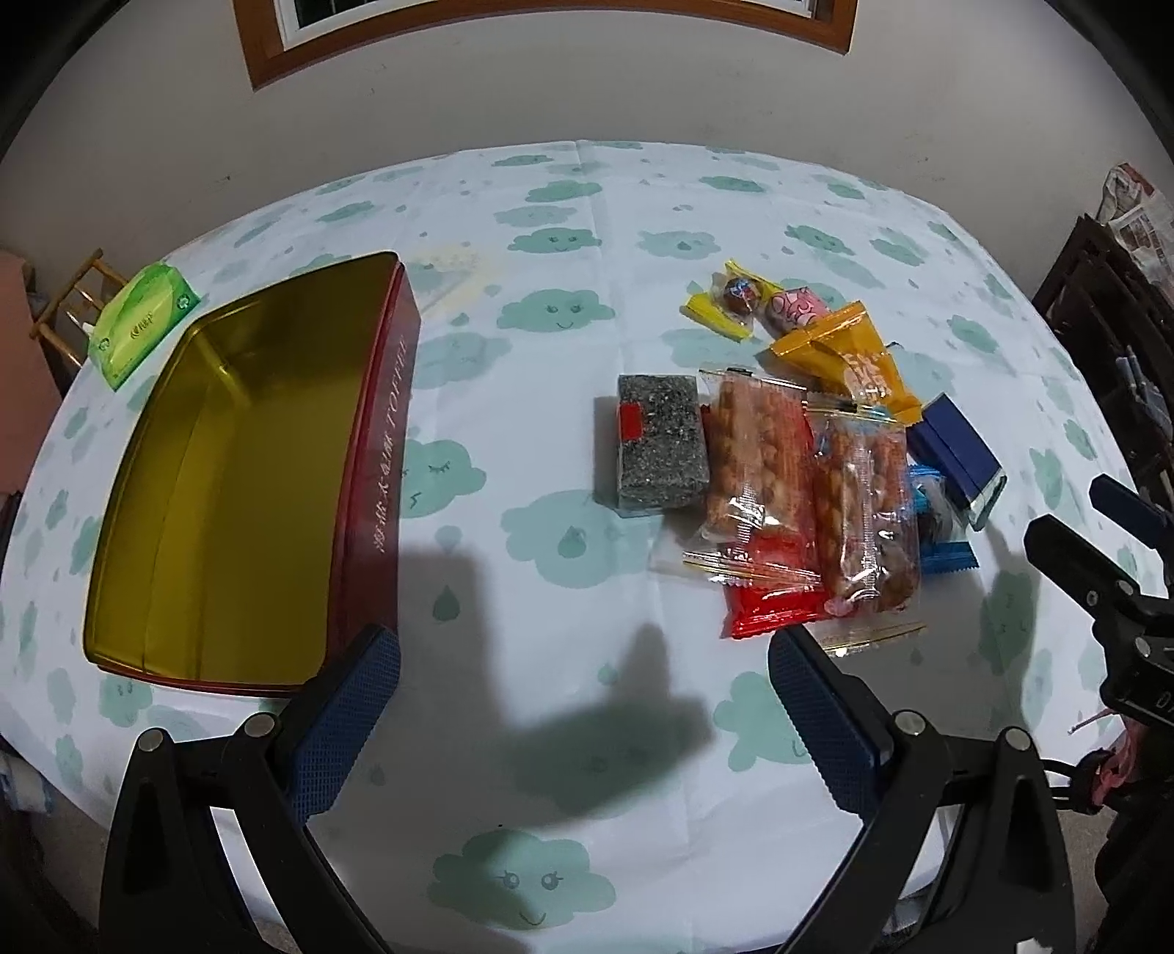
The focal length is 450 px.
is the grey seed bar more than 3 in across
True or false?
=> False
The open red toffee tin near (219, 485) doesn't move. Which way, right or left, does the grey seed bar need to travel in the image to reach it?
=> Left
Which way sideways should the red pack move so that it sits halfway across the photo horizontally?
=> Left
